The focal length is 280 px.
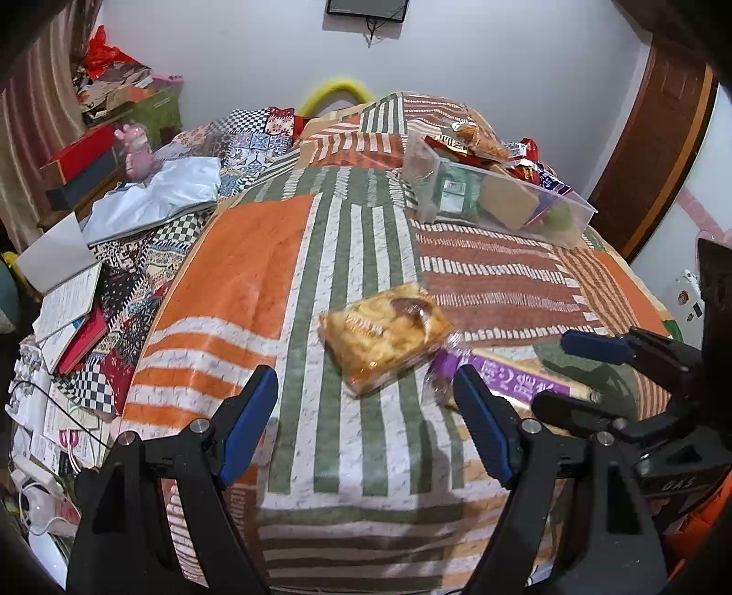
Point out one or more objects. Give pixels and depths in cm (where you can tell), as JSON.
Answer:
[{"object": "white bag", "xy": [156, 197], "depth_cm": 50.4}, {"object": "wooden door", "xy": [654, 137]}, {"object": "clear plastic bin", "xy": [499, 202]}, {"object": "pink toy", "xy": [137, 151]}, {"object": "quilt", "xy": [256, 275], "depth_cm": 20.0}, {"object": "purple label", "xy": [517, 380], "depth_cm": 14.4}]

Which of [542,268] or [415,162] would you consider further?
[415,162]

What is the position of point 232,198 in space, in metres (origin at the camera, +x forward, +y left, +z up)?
(0.331, 0.180, 0.129)

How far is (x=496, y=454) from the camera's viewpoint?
6.7 cm

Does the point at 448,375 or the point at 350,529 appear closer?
the point at 350,529

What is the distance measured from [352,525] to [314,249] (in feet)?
0.679

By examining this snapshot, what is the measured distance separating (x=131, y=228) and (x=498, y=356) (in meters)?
0.682

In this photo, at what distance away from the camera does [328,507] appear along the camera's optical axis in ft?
0.355

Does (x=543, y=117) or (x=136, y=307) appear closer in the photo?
(x=136, y=307)

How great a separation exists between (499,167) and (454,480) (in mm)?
325

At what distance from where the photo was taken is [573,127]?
1388mm

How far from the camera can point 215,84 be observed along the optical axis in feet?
3.619

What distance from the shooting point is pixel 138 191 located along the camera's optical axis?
0.534m

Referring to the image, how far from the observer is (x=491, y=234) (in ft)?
1.002

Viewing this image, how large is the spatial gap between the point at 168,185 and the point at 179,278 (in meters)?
0.556

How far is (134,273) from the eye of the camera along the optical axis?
0.436 metres

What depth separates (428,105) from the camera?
2.040ft

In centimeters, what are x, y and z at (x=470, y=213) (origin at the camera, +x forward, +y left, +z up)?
(29.6, -11.8, 9.3)
